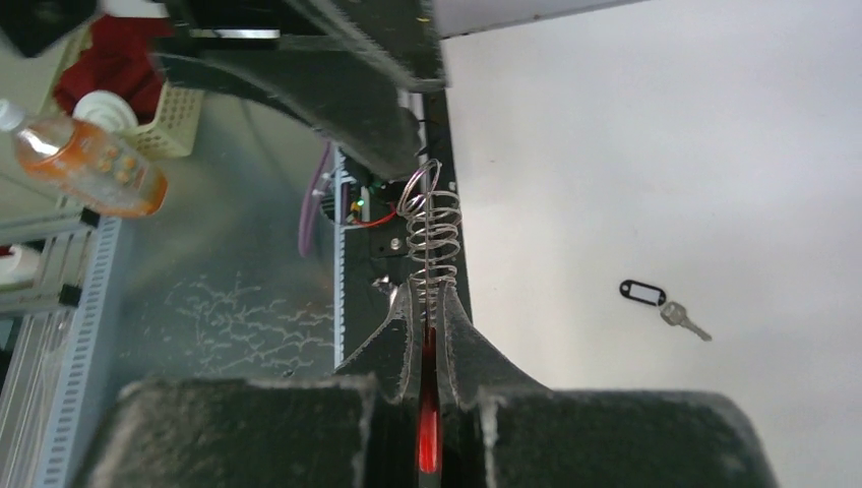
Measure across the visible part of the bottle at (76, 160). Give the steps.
Real size: about 9.0 cm
Endpoints: (61, 190), (95, 125)
Size in pixels = sqrt((95 - 61)^2 + (190 - 125)^2) = 73 px
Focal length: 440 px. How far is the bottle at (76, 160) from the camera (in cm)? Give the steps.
Distance = focal length * real size / size in pixels = 440 * 9.0 / 73 = 54.2 cm
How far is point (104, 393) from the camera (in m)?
0.541
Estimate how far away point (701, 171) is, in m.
0.523
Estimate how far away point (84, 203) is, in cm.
57.6
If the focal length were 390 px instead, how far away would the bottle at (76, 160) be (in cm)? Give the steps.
Distance = focal length * real size / size in pixels = 390 * 9.0 / 73 = 48.1 cm
